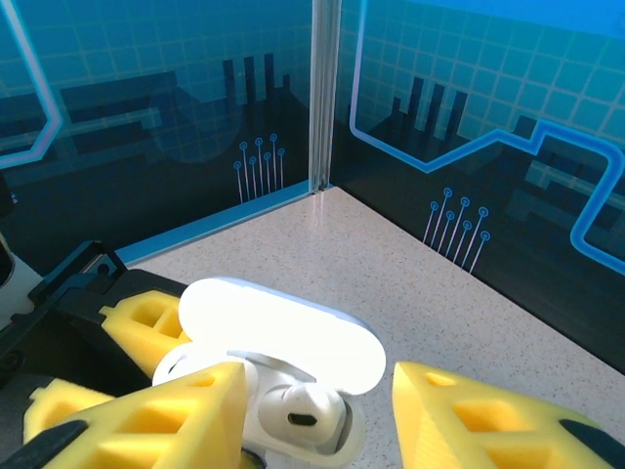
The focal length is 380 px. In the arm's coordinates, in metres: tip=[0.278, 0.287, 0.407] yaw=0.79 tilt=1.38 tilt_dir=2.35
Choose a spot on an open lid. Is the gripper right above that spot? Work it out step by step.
Open lid: at (283, 337)
Where the gripper would land: (317, 400)
Error right in the image ≈ -0.010 m
Error up in the image ≈ 0.014 m
Image right, in the arm's axes = (cos(yaw), sin(yaw)) = (cos(0.79), sin(0.79)) = (0.704, 0.710)
Image up, in the arm's axes = (-sin(yaw), cos(yaw)) = (-0.710, 0.704)
Move = error right · image right + error up · image up = -0.010 · (0.704, 0.710) + 0.014 · (-0.710, 0.704) = (-0.017, 0.003) m
Target = tip + move = (0.278, 0.287) + (-0.017, 0.003) = (0.261, 0.290) m
Distance to move = √((-0.017)² + 0.003²) = 0.017 m
Lined up (within 0.02 m)? 0.017 < 0.02, so yes
